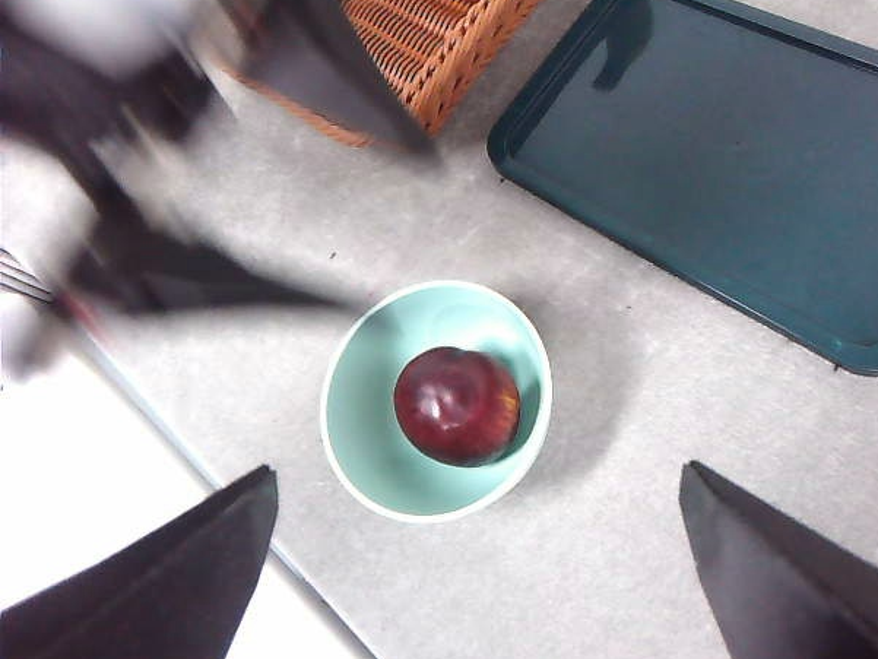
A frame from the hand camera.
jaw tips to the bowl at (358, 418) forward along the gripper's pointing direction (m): 0.200
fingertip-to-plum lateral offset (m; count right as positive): -0.011
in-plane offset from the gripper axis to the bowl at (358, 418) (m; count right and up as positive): (-0.064, -0.097)
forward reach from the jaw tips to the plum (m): 0.171
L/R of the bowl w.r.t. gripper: left
